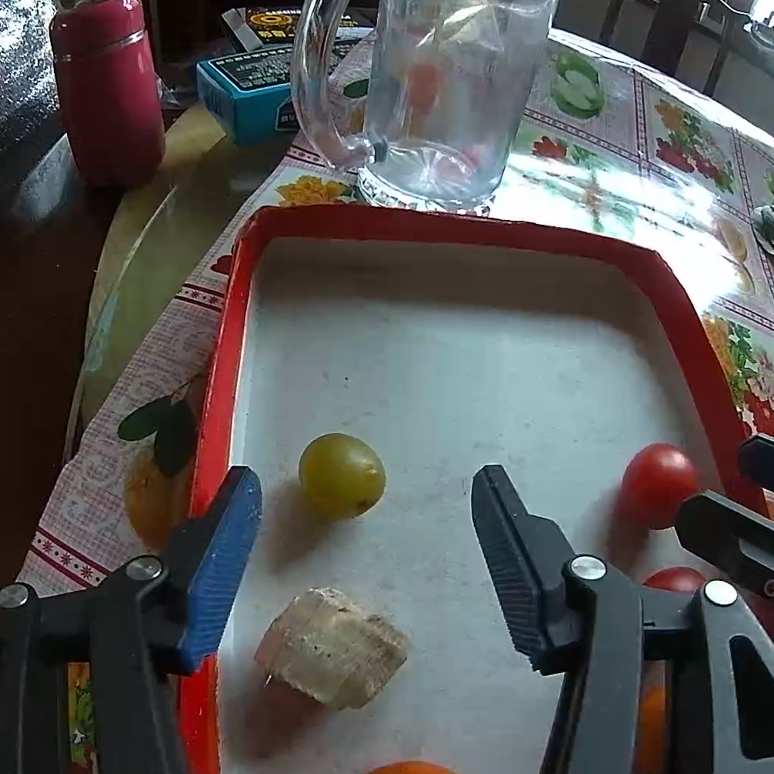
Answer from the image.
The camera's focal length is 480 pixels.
The translation of the red tomato seen at (657, 485) that puts it where the red-rimmed tray seen at (228, 341) is, in camera coordinates, is 15.0 cm to the left, 5.1 cm up and 1.7 cm forward.
With the red tomato seen at (657, 485) as the reference, the red flask lies to the left in the picture.
Horizontal move in the image needed to bring the blue box seen at (257, 87) to the red flask: left.
Left/right direction to push the beige chunk to the red flask: left.
toward the red-rimmed tray seen at (228, 341), the camera-relative depth direction for the blue box seen at (257, 87): closer
In this shot, the vertical image direction of the red flask with respect to the beige chunk is up.
Horizontal move in the image needed to bring the green grape to the red tomato seen at (657, 485): right.
Sliding the blue box seen at (257, 87) over to the red-rimmed tray seen at (228, 341) would move it in the image in this vertical direction: down.
